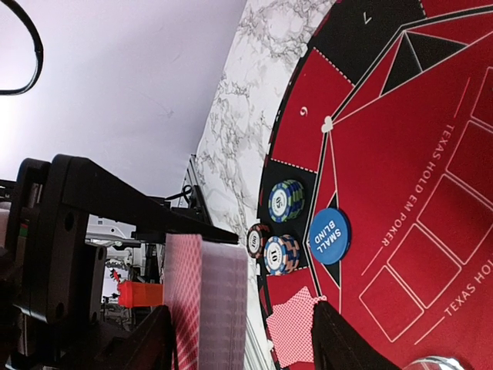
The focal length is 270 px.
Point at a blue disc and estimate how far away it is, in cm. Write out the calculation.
Pixel: (329, 227)
Edges: (330, 208), (330, 264)
Span in pixels = 264 - 208 = 56 px
Physical span ~ 4.7 cm
Distance from the camera = focal length * physical span / span in pixels = 270 * 4.7 / 56 = 22.7 cm
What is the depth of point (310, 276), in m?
0.231
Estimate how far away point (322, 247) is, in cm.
21.9
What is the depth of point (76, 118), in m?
0.555
